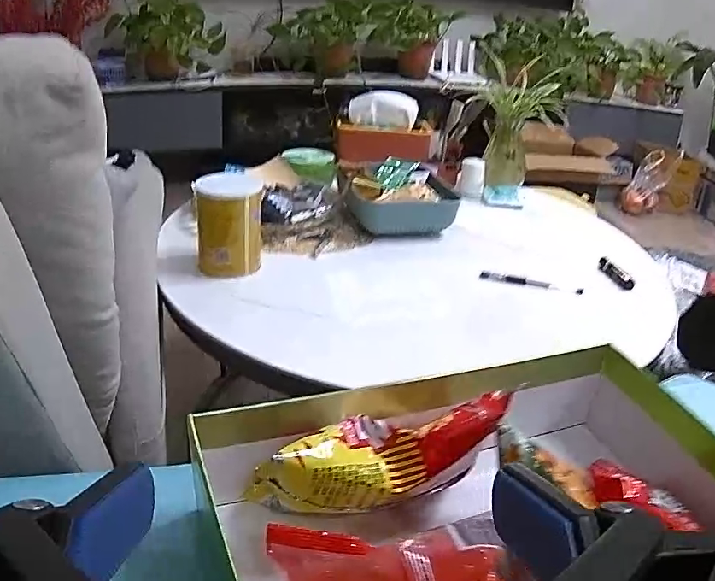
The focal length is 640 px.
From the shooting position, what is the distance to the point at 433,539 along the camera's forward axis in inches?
9.69

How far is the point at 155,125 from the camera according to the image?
2109 millimetres

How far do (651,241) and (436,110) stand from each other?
95.8cm

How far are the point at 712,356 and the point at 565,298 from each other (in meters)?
0.73

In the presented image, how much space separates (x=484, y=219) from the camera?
1.07 m

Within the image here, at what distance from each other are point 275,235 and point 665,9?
2672mm

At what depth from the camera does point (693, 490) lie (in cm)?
33.8

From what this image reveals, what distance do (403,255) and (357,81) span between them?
1.51 m

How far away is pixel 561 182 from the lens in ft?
7.31

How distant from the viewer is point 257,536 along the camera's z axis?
1.057 feet

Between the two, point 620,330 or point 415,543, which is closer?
point 415,543

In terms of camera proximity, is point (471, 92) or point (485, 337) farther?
point (471, 92)

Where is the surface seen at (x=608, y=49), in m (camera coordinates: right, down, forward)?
(1.094, -1.046, 2.494)

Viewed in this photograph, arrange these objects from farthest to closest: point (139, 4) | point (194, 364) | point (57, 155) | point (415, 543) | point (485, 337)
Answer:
1. point (139, 4)
2. point (194, 364)
3. point (485, 337)
4. point (57, 155)
5. point (415, 543)

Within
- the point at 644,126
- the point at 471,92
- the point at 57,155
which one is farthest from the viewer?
the point at 644,126

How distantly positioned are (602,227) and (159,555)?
3.260 feet

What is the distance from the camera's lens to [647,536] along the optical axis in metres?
0.09

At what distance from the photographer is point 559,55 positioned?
8.037ft

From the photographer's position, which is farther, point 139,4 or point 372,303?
point 139,4

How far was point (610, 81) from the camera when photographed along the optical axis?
2.50m

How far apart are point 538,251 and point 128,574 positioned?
807 mm

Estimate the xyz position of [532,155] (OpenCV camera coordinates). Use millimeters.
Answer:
(617, -478, 2166)

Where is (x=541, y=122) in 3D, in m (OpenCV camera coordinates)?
(0.754, -0.689, 2.494)
